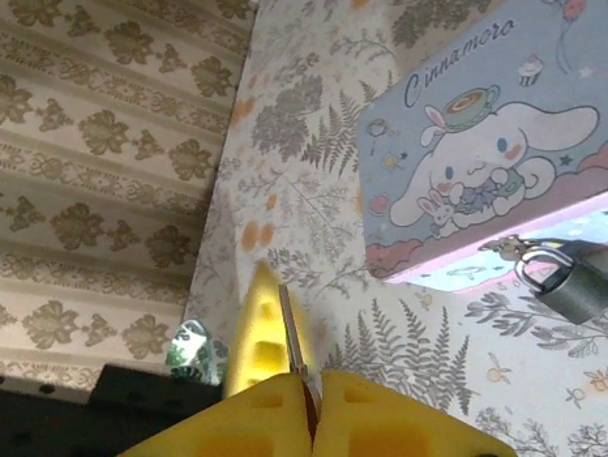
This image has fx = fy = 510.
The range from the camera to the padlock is 261 mm.
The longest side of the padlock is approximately 48 mm.
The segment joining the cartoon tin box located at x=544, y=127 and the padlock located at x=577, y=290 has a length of 87 mm.
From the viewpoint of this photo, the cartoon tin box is 242 mm away.
